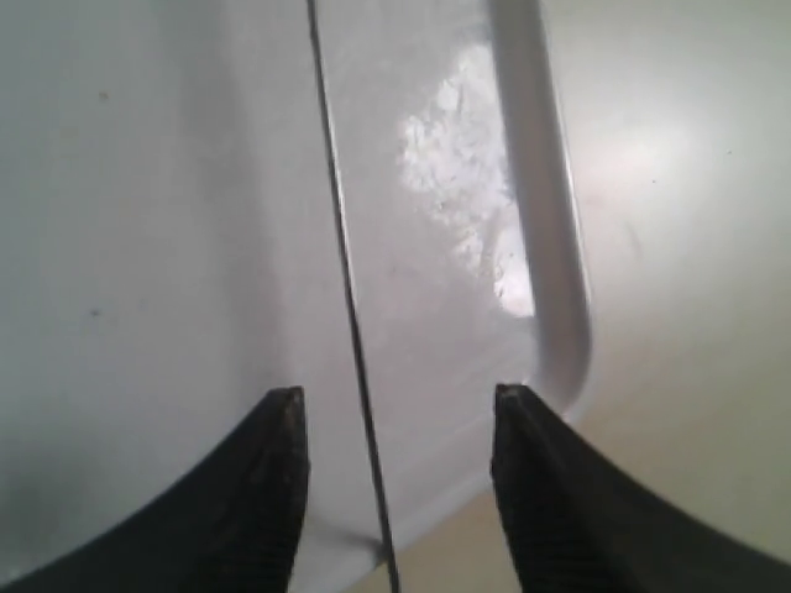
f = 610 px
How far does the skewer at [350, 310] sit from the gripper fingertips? 5.1 cm
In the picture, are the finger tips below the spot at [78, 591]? No
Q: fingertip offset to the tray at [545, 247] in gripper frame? Right 5.2 cm, up 0.4 cm, forward 10.1 cm
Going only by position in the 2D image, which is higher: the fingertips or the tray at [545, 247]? The tray at [545, 247]
